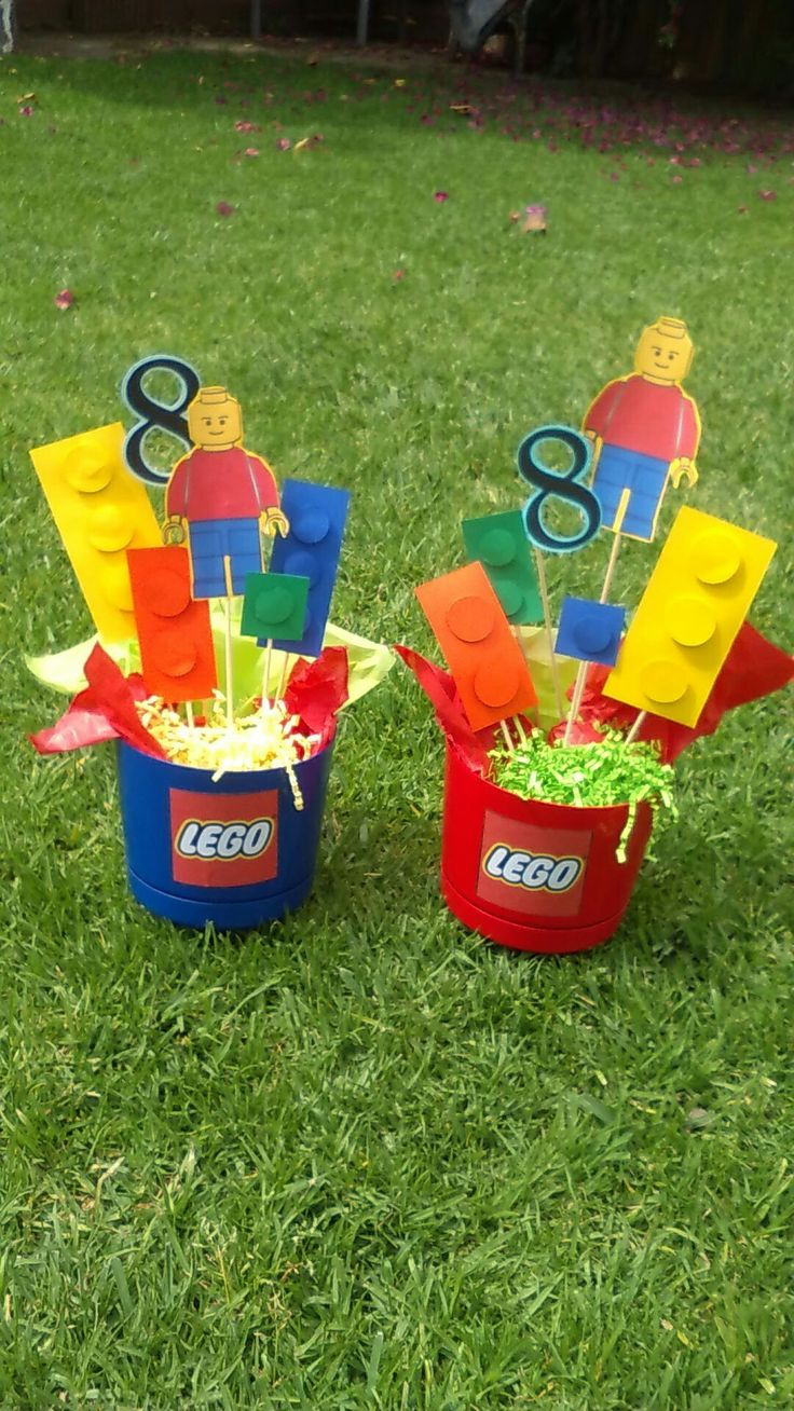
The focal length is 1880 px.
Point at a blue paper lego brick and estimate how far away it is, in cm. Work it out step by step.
Position in the image: (311, 553)
Edges: (307, 655), (312, 484)
Size in the image = √((312 − 307)² + (655 − 484)²) = 171 px
Actual size ≈ 12.3 cm
Depth = focal length × actual size ÷ size in the image = 1880 × 12.3 ÷ 171 = 135.2 cm
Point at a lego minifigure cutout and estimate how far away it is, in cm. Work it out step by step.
Position in the image: (646, 429)
Edges: (624, 534), (669, 319)
Size in the image = √((669 − 624)² + (534 − 319)²) = 220 px
Actual size ≈ 15.4 cm
Depth = focal length × actual size ÷ size in the image = 1880 × 15.4 ÷ 220 = 131.6 cm
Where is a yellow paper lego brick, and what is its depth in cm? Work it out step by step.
Position in the image: (99, 521)
Edges: (82, 434), (124, 640)
Size in the image = √((124 − 82)² + (640 − 434)²) = 210 px
Actual size ≈ 15.3 cm
Depth = focal length × actual size ÷ size in the image = 1880 × 15.3 ÷ 210 = 137.0 cm
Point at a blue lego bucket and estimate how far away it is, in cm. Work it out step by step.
Position in the image: (219, 837)
Edges: (126, 832), (317, 846)
Size in the image = √((317 − 126)² + (846 − 832)²) = 192 px
Actual size ≈ 13.9 cm
Depth = focal length × actual size ÷ size in the image = 1880 × 13.9 ÷ 192 = 136.1 cm
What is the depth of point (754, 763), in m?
1.665
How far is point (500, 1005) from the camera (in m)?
1.380
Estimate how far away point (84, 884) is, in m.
1.461
